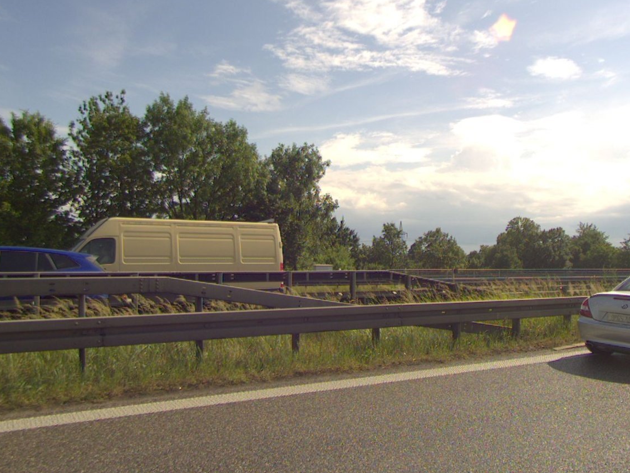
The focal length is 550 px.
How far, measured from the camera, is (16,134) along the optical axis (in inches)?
1105

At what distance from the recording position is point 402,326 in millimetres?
8614

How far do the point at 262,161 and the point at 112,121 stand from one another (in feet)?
29.9

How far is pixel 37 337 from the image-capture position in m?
5.49

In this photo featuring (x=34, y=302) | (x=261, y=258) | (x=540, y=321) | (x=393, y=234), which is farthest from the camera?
(x=393, y=234)

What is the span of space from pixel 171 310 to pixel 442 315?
12.9ft

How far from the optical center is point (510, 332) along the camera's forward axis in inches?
347

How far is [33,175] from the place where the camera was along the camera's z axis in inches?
1057

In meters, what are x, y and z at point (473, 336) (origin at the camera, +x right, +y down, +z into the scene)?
(2.44, 1.47, 8.37)

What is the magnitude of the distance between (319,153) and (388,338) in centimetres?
2985

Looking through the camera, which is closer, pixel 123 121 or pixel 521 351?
pixel 521 351

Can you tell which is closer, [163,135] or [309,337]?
[309,337]

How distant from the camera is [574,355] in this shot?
7691 mm

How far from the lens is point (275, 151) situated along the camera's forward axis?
1394 inches

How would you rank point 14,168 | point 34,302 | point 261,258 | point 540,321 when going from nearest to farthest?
point 34,302 → point 540,321 → point 261,258 → point 14,168

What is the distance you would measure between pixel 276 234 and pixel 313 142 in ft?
70.8

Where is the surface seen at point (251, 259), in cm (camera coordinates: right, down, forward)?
(-181, 63, 1568)

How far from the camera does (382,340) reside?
26.6ft

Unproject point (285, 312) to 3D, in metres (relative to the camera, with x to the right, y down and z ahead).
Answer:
(-0.37, 0.92, 6.91)

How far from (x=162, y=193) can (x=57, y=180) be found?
5596mm

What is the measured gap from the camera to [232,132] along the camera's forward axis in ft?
99.1

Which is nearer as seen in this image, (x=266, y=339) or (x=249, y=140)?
(x=266, y=339)

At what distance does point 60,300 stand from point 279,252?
28.9 feet
